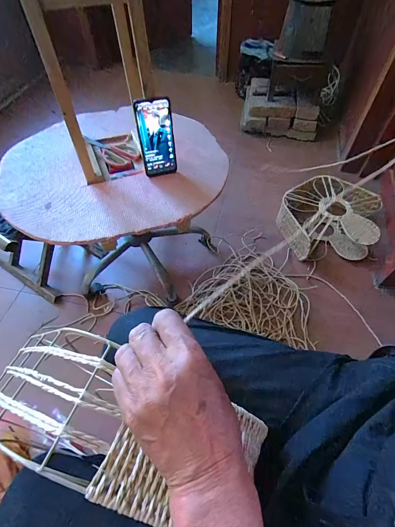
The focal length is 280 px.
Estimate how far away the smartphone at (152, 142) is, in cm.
61.7
